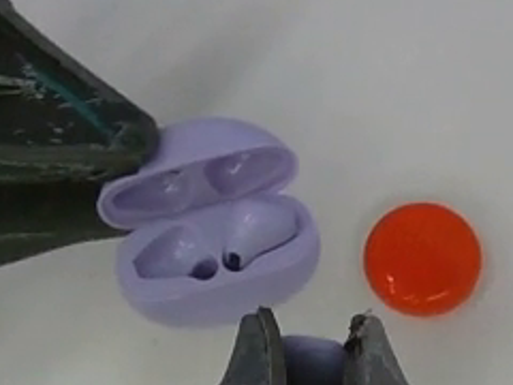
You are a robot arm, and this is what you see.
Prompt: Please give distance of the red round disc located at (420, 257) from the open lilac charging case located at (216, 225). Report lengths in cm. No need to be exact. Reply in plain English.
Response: In the real scene, the red round disc located at (420, 257) and the open lilac charging case located at (216, 225) are separated by 16 centimeters, point to point.

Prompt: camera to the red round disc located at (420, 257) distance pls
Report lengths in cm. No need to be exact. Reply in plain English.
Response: Relative to the camera, the red round disc located at (420, 257) sits at a depth of 34 centimeters.

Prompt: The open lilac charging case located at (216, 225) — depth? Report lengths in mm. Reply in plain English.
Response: Looking through the camera, the open lilac charging case located at (216, 225) is about 195 millimeters away.

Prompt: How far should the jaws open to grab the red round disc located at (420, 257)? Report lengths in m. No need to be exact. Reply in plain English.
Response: The width across the red round disc located at (420, 257) works out to 0.05 meters.

